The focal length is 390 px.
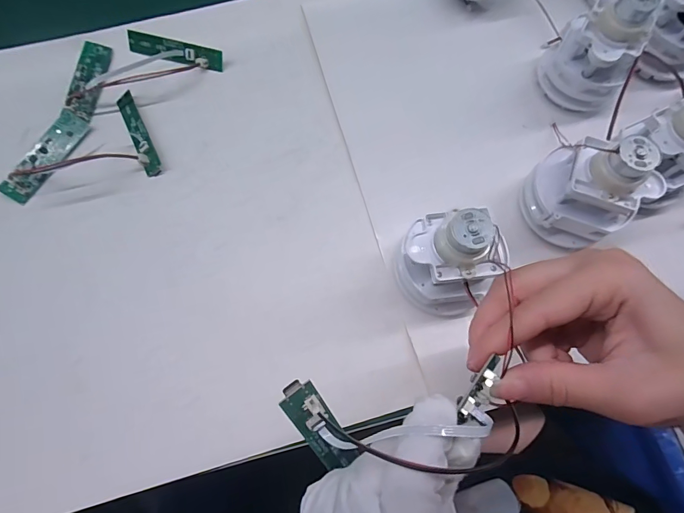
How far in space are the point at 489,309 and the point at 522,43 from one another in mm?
290

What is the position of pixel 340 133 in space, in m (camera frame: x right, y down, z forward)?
(-0.002, -0.104, 0.324)

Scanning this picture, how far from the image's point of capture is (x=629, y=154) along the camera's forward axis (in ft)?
0.741

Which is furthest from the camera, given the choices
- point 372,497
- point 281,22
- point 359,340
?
point 281,22

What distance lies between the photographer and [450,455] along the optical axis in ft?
0.501

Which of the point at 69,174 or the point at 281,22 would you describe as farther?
the point at 281,22

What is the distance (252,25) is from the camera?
0.356m

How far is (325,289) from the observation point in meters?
0.293

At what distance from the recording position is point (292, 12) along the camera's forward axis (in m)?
0.355

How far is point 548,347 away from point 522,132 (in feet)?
0.706

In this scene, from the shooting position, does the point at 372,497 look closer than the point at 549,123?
Yes

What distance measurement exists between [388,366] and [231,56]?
0.302m

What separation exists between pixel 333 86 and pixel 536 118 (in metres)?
0.178

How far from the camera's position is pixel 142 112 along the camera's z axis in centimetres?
32.6

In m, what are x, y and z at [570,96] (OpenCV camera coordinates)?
(0.187, -0.131, 0.316)

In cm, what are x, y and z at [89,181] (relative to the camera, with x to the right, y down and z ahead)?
(-20.8, -6.2, 31.7)

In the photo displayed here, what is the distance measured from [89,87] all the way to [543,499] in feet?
1.700

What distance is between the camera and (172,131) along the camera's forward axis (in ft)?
1.056

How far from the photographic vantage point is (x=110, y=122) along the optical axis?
33.2cm

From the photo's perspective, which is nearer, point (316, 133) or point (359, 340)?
point (359, 340)

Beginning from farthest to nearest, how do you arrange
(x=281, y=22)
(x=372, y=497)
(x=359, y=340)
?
(x=281, y=22), (x=359, y=340), (x=372, y=497)

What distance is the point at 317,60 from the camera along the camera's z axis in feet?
1.131
